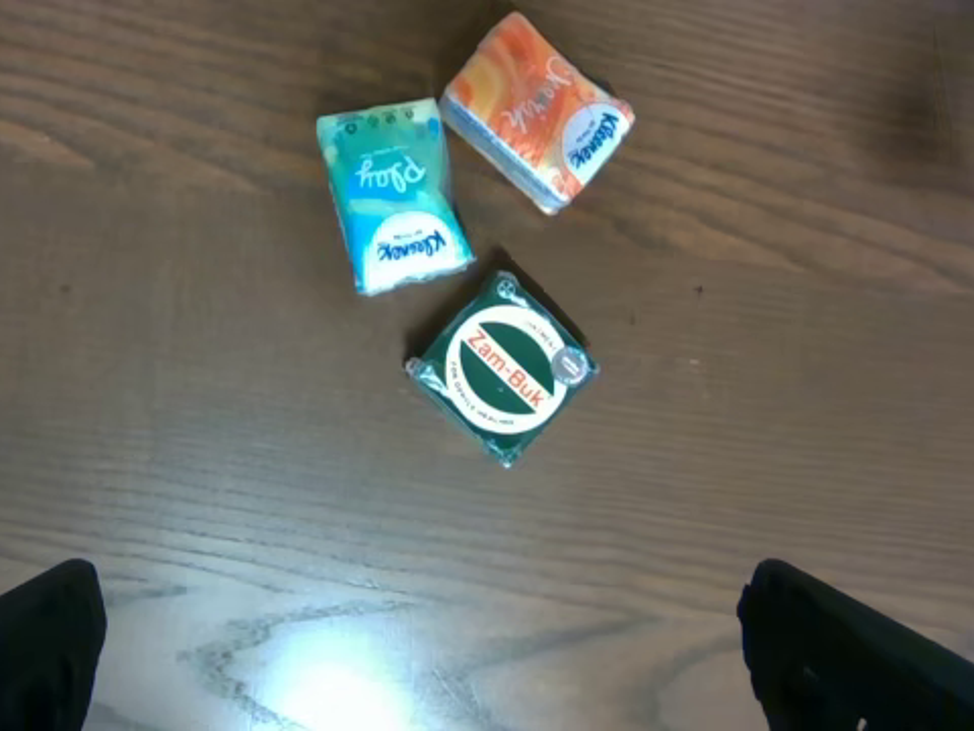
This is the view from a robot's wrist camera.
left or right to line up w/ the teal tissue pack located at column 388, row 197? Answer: Left
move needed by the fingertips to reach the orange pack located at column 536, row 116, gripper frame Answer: 5.0 cm to the right; 4.4 cm up; 23.3 cm forward
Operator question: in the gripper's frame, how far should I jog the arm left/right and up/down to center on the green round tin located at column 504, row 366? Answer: 3.7 cm to the right; 5.6 cm down
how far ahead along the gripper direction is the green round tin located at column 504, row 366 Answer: 19.1 cm
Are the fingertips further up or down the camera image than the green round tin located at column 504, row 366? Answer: Down
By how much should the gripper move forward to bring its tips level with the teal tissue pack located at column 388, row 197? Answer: 20.6 cm
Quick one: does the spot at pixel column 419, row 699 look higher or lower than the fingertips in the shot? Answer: Lower
